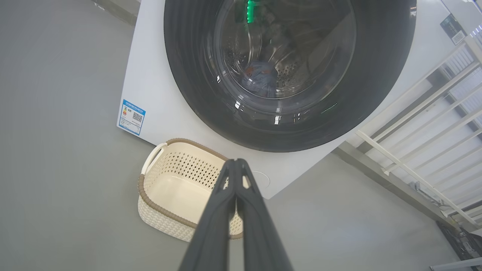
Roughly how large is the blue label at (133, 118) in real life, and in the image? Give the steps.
Physical span ≈ 7.1 cm
Edges: (120, 114), (142, 121)
Span in pixels = √((142 − 120)² + (121 − 114)²) = 23 px
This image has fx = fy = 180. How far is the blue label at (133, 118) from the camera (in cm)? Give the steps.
Depth = focal length × physical span / span in pixels = 180 × 7.1 / 23 = 55.6 cm
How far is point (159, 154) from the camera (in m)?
0.457
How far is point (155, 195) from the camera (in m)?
0.498
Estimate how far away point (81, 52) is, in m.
0.716
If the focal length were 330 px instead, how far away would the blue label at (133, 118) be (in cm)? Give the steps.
Depth = focal length × physical span / span in pixels = 330 × 7.1 / 23 = 101.9 cm
